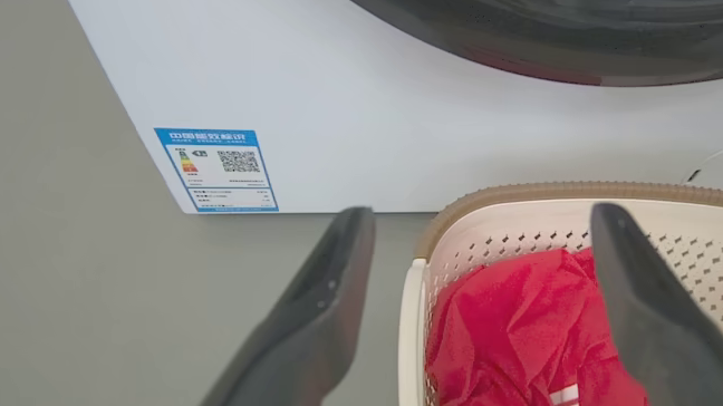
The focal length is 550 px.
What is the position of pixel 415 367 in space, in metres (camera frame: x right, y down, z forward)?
(0.029, 0.088, 0.297)

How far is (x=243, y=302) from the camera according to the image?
0.486 meters

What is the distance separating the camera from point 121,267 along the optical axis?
0.508 meters

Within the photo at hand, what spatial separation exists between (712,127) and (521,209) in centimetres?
17.7

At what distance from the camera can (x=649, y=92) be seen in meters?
0.362

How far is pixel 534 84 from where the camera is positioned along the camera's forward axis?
371 mm

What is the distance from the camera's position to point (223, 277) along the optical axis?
500 mm

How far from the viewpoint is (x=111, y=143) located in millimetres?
580

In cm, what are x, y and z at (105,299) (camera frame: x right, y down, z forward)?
(-19.9, 7.6, 49.3)

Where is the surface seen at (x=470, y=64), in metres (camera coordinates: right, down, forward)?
(0.071, -0.094, 0.359)

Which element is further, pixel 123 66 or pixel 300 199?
pixel 300 199

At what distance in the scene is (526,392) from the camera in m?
0.362

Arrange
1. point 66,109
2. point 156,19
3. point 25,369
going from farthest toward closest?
1. point 66,109
2. point 25,369
3. point 156,19

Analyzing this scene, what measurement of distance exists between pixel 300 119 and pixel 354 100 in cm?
4.3

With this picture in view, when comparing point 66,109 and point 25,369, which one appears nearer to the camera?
point 25,369

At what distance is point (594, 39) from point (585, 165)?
168mm

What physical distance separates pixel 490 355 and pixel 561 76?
7.79 inches

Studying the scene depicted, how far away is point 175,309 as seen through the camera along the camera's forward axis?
1.591 feet

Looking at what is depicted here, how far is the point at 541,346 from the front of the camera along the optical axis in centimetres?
36.9

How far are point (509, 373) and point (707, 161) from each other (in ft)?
0.840

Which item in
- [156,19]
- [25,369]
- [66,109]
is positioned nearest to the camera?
[156,19]

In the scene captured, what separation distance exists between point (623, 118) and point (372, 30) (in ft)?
0.669

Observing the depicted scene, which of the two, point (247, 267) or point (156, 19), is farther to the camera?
point (247, 267)
